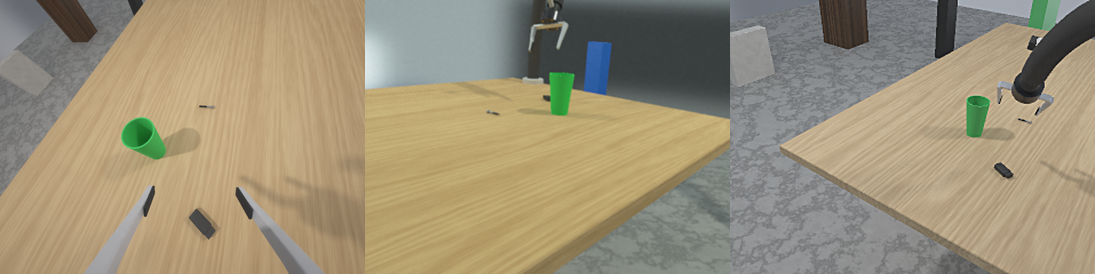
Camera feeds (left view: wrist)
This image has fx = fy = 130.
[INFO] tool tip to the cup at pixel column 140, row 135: 209 millimetres
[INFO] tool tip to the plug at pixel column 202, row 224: 160 millimetres
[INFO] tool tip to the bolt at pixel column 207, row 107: 282 millimetres
